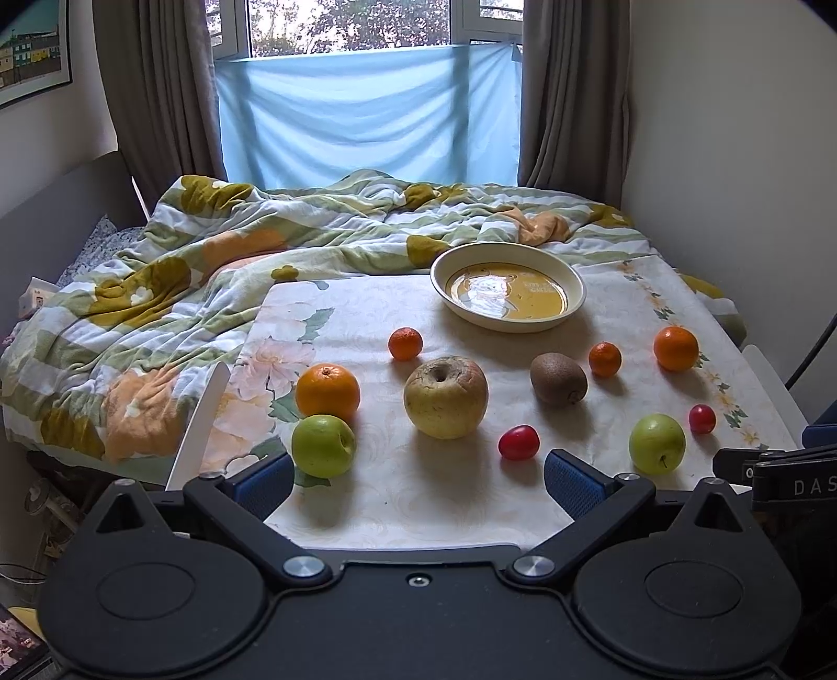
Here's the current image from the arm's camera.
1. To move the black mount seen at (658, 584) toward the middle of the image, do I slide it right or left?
left
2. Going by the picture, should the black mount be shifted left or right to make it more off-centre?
right
